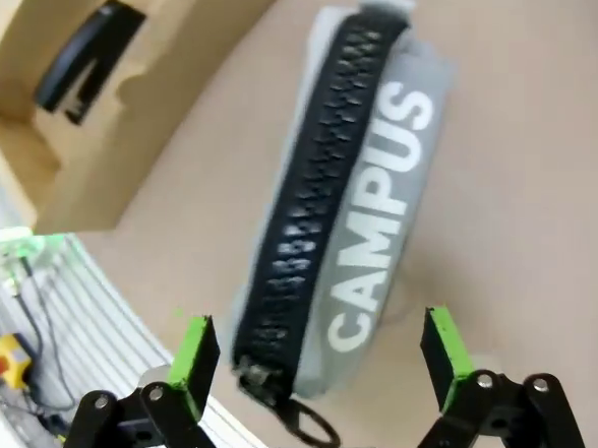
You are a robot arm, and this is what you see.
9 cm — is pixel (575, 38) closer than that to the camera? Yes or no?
No
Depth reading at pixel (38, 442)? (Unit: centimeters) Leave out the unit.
47.5
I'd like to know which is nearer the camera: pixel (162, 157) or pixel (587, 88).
pixel (587, 88)
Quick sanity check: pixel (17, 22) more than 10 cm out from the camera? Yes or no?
Yes
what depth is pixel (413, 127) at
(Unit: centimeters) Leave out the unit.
19.1
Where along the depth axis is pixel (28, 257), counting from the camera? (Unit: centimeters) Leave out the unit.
47.4
